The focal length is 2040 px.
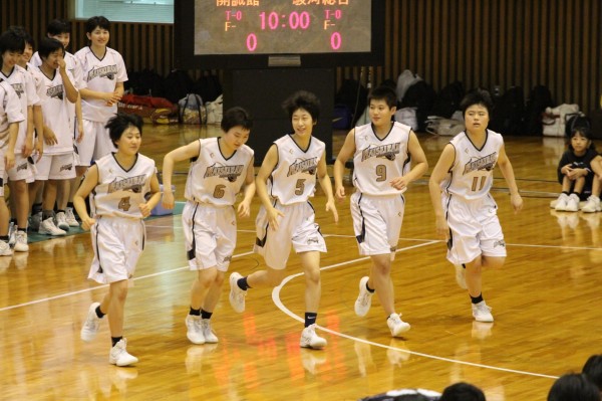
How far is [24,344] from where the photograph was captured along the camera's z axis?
44.6ft

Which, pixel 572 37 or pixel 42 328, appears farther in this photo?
pixel 572 37

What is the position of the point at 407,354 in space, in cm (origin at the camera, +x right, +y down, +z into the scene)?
(69, 99, 1320)

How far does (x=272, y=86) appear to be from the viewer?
85.4 ft

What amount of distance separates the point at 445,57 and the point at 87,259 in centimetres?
2165

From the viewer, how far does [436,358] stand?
42.6 ft

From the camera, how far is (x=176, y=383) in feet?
39.4

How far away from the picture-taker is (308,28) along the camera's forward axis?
25480 millimetres

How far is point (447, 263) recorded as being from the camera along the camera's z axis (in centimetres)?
1833

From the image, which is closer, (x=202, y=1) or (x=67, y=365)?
(x=67, y=365)

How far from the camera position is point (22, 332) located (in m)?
14.1

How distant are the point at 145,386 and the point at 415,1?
28.7 meters

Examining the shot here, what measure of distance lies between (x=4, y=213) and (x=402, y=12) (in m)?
22.6

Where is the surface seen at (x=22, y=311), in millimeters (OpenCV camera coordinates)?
(-2069, 820, 15193)

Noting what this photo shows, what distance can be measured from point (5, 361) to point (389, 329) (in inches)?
114

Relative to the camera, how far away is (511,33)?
38399mm

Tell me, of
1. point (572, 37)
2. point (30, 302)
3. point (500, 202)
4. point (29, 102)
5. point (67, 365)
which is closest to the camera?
point (67, 365)

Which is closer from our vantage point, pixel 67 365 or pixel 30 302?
pixel 67 365

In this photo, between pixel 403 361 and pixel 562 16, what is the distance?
25.4 m

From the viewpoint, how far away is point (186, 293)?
1622cm

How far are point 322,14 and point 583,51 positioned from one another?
12.8 metres

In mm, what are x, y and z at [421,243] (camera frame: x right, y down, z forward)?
(1187, 424, 20072)

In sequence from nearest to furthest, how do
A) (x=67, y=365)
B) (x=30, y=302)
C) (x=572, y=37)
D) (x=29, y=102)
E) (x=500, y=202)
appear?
(x=67, y=365)
(x=30, y=302)
(x=29, y=102)
(x=500, y=202)
(x=572, y=37)
